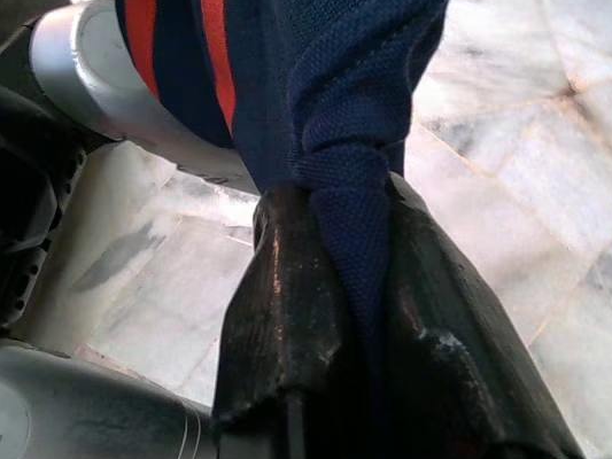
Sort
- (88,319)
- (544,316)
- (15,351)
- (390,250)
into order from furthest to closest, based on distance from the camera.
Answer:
1. (88,319)
2. (544,316)
3. (15,351)
4. (390,250)

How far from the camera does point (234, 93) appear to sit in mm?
126

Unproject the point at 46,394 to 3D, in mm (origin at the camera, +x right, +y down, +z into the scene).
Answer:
(-114, 72, 198)

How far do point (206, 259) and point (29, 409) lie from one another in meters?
0.740

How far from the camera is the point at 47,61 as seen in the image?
0.841ft

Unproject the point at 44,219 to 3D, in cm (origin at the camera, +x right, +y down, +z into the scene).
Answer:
(-15.5, -0.6, 26.7)

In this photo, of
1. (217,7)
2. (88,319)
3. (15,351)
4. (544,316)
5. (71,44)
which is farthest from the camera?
(88,319)

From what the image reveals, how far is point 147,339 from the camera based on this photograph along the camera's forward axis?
34.77 inches

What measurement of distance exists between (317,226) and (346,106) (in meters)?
0.018

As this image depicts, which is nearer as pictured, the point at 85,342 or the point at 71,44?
the point at 71,44

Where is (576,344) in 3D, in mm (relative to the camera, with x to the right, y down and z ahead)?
(441, 188, 762)

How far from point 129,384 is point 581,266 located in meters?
0.808

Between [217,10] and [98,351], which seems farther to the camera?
[98,351]

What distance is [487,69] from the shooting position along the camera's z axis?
3.243ft

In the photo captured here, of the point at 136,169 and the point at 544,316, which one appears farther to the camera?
the point at 136,169

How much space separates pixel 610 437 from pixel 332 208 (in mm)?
845

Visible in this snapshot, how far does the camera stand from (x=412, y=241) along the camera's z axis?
0.210 feet

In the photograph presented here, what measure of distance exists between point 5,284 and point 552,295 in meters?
0.808

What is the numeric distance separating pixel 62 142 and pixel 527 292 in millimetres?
768

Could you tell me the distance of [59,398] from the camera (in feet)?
0.652

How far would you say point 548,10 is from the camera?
1011mm

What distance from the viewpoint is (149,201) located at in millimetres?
1003

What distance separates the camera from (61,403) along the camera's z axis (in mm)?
198
